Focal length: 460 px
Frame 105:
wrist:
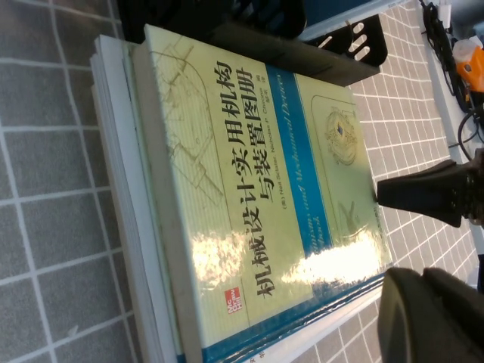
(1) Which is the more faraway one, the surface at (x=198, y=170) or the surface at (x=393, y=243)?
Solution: the surface at (x=393, y=243)
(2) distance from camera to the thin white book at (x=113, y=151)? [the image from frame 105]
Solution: around 26.4cm
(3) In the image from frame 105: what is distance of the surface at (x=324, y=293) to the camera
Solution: around 33.4cm
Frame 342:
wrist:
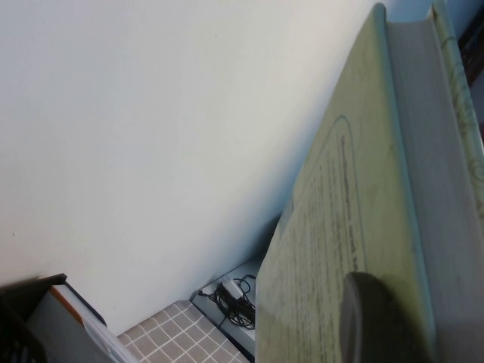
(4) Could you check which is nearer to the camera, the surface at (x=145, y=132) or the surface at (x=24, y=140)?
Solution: the surface at (x=24, y=140)
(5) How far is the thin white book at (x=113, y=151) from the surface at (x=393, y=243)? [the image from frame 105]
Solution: around 47.9cm
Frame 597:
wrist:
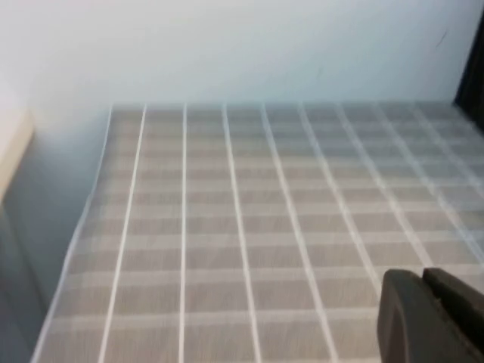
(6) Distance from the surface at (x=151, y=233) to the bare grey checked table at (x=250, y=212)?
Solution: around 9.1cm
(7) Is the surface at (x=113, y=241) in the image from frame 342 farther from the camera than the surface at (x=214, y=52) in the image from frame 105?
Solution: yes
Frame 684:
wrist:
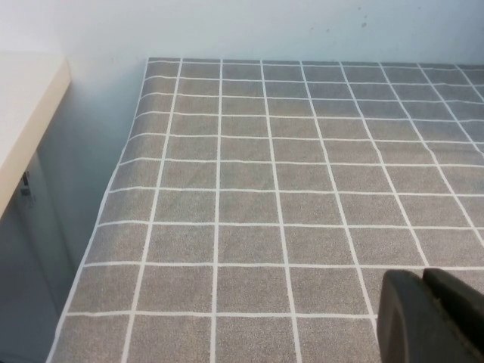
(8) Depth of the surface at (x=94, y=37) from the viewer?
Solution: around 56.9cm
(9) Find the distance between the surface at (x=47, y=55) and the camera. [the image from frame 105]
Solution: around 29.7cm
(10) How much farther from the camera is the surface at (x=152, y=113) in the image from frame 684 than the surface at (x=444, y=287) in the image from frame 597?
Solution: 39.1cm
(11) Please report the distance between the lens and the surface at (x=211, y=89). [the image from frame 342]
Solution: around 49.2cm
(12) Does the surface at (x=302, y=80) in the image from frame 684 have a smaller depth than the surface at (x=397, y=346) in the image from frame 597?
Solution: no
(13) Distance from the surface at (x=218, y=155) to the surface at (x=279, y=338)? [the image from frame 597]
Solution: around 24.0cm
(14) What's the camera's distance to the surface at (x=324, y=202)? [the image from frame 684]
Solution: around 38.0cm
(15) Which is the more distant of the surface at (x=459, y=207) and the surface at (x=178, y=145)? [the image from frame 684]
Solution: the surface at (x=178, y=145)
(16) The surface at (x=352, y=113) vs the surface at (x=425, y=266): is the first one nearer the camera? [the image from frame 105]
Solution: yes
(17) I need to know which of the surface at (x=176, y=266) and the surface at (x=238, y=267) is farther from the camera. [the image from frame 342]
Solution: the surface at (x=238, y=267)
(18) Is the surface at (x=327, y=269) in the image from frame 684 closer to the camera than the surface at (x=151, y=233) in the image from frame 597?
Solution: yes
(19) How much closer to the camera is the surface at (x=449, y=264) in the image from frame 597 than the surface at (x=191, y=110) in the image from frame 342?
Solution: 11.8cm
